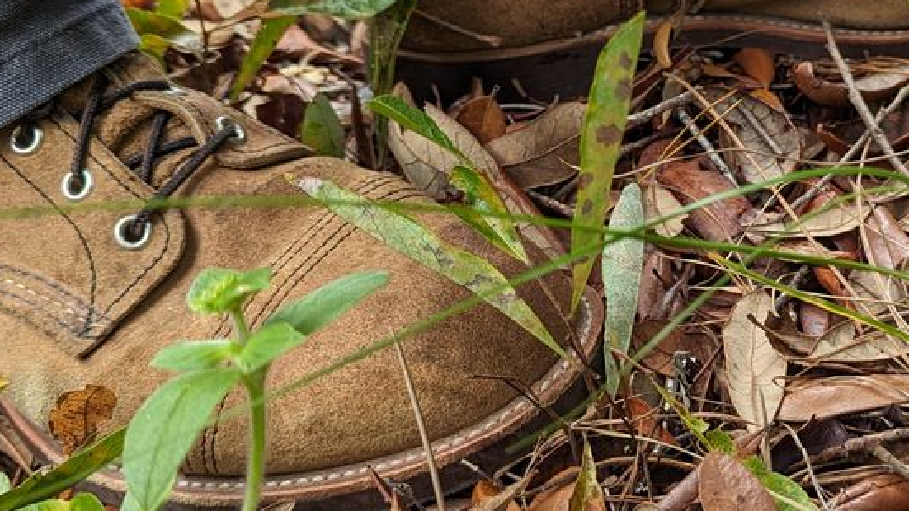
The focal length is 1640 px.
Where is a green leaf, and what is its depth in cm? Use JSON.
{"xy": [601, 147], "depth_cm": 48.5}
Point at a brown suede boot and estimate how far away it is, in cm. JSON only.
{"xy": [137, 266], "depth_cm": 51.4}
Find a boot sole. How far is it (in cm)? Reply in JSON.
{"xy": [723, 32], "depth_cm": 64.5}
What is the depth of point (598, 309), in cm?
51.2
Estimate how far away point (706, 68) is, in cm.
64.5
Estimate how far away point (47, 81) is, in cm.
52.3
